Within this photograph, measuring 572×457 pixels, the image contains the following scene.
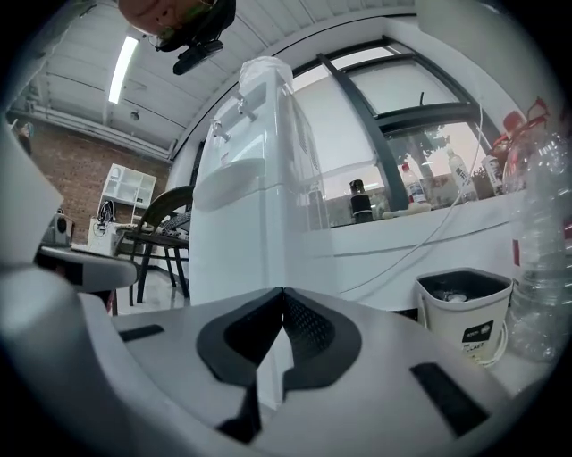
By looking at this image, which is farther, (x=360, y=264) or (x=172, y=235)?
(x=172, y=235)

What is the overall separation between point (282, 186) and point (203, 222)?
0.207 m

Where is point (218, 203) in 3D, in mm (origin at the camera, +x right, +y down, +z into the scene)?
(-130, -39, 246)

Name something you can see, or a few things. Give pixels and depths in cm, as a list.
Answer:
- dispenser (250, 197): 20.2 cm

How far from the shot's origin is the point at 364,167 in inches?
27.48

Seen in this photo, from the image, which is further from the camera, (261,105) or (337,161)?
(337,161)

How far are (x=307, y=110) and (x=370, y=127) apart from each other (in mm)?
664

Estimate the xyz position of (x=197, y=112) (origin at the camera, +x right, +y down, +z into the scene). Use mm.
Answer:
(-1653, -2098, 1816)

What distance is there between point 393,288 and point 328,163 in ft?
2.618

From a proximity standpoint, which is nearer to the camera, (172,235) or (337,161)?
(172,235)

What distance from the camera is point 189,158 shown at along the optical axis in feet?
6.813

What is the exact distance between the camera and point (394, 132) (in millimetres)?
615

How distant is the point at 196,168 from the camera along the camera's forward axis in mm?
2062

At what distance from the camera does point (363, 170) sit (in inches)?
27.55

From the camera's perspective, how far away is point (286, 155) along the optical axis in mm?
206

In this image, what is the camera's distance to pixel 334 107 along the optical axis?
0.854 meters

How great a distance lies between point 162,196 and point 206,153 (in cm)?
24.3

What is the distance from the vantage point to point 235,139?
1.054 feet
